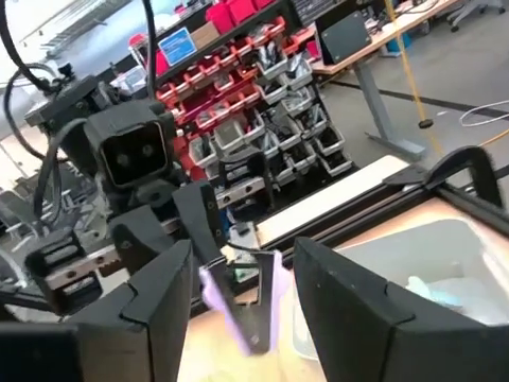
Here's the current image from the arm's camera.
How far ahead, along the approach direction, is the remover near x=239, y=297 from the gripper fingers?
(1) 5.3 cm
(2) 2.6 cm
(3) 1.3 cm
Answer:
1
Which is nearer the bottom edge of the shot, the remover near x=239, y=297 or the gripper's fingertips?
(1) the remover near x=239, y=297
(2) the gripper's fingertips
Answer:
1
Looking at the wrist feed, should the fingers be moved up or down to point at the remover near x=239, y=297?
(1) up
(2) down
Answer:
2
